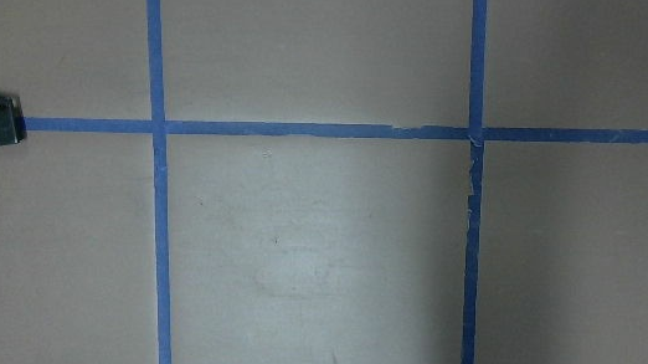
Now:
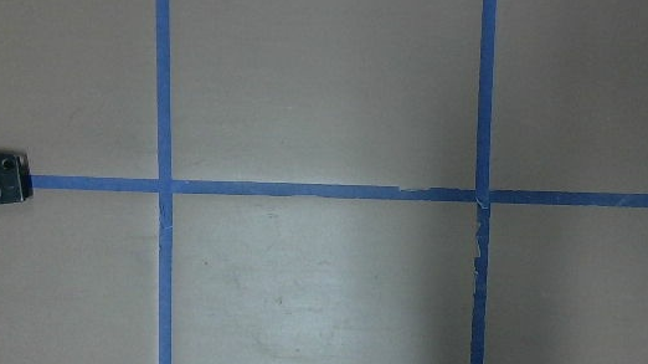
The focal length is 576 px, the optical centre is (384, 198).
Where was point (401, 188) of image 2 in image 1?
[394, 126]
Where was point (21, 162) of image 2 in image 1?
[14, 104]
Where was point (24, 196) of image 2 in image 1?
[18, 139]
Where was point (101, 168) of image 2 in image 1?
[94, 109]
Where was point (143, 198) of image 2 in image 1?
[137, 139]
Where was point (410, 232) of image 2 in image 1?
[403, 171]
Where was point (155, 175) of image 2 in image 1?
[148, 116]
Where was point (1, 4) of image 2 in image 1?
out of view
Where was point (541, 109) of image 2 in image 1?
[535, 45]
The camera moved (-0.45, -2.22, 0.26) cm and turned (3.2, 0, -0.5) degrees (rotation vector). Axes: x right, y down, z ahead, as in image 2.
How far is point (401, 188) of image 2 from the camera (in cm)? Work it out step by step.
In image 1: (394, 126)
Lens distortion: small
Corrected for the turn = (394, 126) rotated by (-3.2, 0, 0.5) degrees = (394, 159)
Parallax in y = 159 - 188 = -29 px
Pixels from centre = 159 - 198 = -39 px
Depth = (focal length * move down - pixels from centre * move ahead) / parallax = (576 * (-2.22) - (-39) * 0.26) / (-29) = (-1278.72 - (-10.14)) / (-29) = -1268.58 / (-29) = 43.7 cm
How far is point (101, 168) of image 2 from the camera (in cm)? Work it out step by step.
In image 1: (94, 109)
Lens distortion: small
Corrected for the turn = (94, 109) rotated by (-3.2, 0, 0.5) degrees = (97, 139)
Parallax in y = 139 - 168 = -29 px
Pixels from centre = 139 - 198 = -59 px
Depth = (focal length * move down - pixels from centre * move ahead) / parallax = (576 * (-2.22) - (-59) * 0.26) / (-29) = (-1278.72 - (-15.34)) / (-29) = -1263.38 / (-29) = 43.6 cm
